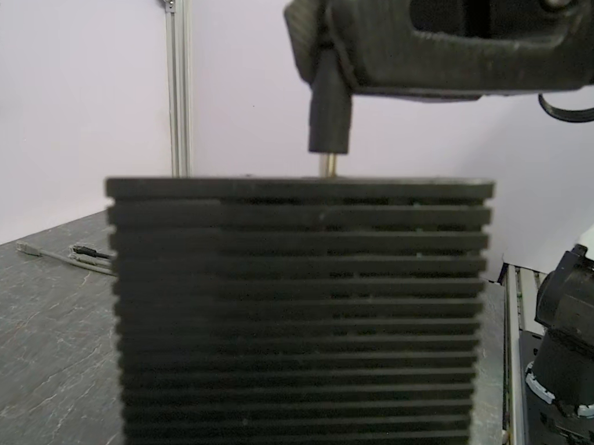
Need to know if point x=254, y=137 is further from the camera than the plug at x=328, y=110. Answer in JSON. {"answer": true}
Need to know if point x=42, y=309 is further from the camera than the switch at x=299, y=321. Answer in JSON. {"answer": true}
Need to know if point x=4, y=384 is further from the camera than point x=479, y=299. Answer in JSON. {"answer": true}
